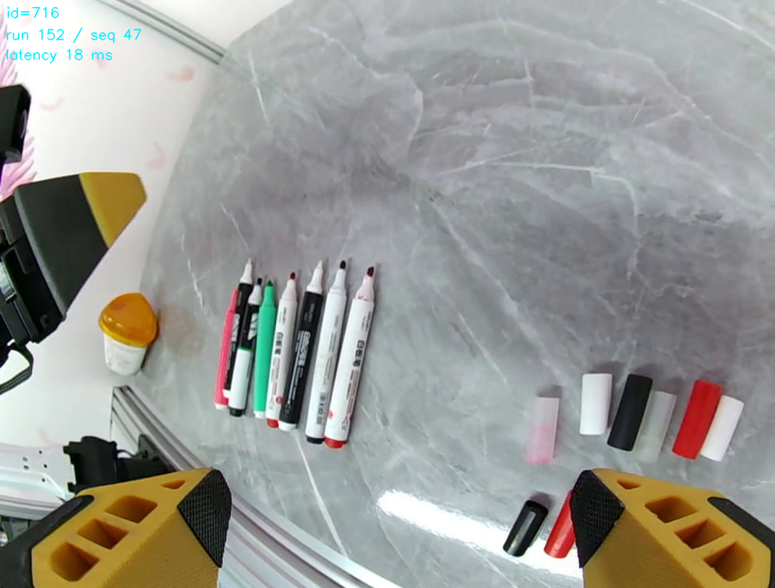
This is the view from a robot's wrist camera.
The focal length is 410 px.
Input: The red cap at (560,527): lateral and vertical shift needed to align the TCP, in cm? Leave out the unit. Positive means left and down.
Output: (-8.1, +10.2)
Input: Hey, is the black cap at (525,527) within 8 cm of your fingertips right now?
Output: No
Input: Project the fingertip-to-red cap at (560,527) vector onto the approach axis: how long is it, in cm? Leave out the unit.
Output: 4.2
